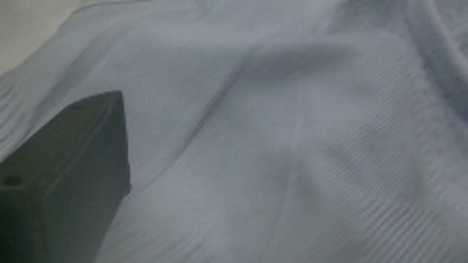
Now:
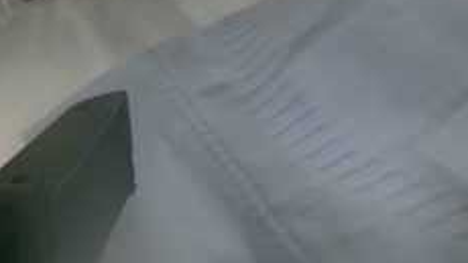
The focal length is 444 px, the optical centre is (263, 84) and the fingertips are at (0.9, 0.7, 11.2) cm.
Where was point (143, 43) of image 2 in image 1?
out of view
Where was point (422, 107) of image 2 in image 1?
[155, 153]
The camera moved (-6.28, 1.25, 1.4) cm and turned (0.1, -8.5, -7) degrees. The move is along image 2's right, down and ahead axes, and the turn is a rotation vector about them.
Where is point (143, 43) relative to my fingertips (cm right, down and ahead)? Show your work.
Same point in image 1: out of view, so can't triangulate
Estimated depth ≈ 20.9 cm
Right of the camera = (x - centre x) × depth / focal length = (143 - 263) × 20.9 / 444 = -5.6 cm
Down from the camera = (y - centre y) × depth / focal length = (43 - 84) × 20.9 / 444 = -1.9 cm
Offset = (right, down, depth) - fingertips = (-5.6, -1.9, 20.9) - (0.9, 0.7, 11.2) = (-6.5, -2.6, 9.7) cm
Between the fingers? no
